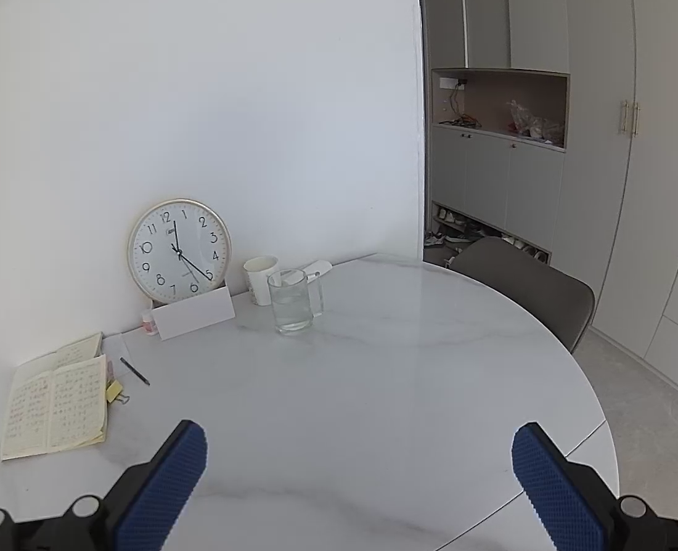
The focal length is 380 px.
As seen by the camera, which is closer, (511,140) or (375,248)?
(375,248)

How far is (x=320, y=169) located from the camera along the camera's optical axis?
992 millimetres

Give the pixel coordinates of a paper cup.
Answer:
(261,279)

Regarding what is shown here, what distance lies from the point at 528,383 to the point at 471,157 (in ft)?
7.29

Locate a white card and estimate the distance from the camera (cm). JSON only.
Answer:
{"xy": [195, 314], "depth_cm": 84.7}

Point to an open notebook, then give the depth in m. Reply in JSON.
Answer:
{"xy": [54, 408], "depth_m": 0.598}

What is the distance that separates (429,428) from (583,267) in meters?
1.82

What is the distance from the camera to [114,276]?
83.5 cm

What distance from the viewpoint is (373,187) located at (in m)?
1.09

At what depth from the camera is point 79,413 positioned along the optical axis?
59.5 cm

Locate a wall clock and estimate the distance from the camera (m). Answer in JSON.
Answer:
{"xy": [179, 249], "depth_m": 0.858}

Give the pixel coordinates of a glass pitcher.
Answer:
[293,302]

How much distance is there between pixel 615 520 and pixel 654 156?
1.98 m

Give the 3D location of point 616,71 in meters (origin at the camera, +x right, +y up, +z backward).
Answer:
(1.323, 1.078, -1.301)

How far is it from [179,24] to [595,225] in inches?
80.57

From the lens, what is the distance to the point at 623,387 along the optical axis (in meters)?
1.44

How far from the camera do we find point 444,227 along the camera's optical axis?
3.04 metres

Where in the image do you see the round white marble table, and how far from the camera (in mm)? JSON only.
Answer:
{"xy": [365, 405], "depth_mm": 616}

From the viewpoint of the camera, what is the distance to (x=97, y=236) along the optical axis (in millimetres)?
782

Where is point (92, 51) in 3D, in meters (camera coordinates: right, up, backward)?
(-0.548, 0.520, -0.602)

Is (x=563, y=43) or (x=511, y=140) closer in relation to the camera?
(x=563, y=43)

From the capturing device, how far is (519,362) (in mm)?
670

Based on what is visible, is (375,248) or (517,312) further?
(375,248)
